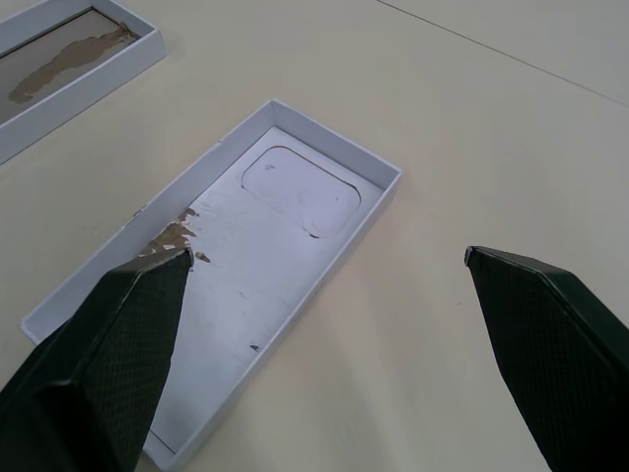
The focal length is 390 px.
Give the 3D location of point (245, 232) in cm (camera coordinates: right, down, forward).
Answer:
(-4.1, -0.2, 23.5)

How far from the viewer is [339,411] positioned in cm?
18.5

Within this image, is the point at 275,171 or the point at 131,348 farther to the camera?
the point at 275,171

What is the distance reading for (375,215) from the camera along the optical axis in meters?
0.23

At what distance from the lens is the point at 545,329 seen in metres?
0.07

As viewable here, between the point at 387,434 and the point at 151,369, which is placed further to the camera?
the point at 387,434

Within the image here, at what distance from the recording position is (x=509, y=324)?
0.272 feet

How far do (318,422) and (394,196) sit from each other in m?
0.14

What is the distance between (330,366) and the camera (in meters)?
0.20

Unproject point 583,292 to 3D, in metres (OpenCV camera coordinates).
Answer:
(0.048, 0.010, 0.070)

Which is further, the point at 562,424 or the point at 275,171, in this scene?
the point at 275,171

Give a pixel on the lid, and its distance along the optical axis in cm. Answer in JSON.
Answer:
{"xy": [244, 286], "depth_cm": 21.7}

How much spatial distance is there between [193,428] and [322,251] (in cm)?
11.3

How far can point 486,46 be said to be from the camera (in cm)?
33.2

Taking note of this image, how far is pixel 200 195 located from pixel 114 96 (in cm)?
11.8

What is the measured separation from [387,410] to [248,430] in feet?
0.21

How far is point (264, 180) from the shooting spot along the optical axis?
253 mm

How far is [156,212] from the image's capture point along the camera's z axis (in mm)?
216
